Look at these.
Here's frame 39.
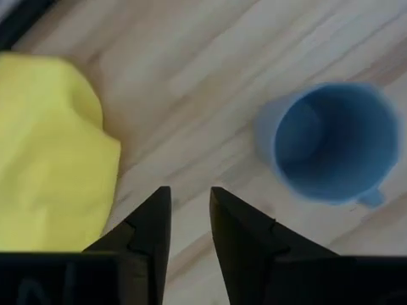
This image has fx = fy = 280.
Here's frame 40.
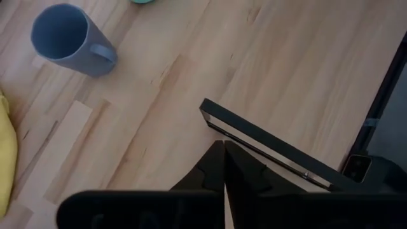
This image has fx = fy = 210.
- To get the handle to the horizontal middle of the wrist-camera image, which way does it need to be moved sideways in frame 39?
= left
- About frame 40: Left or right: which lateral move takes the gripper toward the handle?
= left
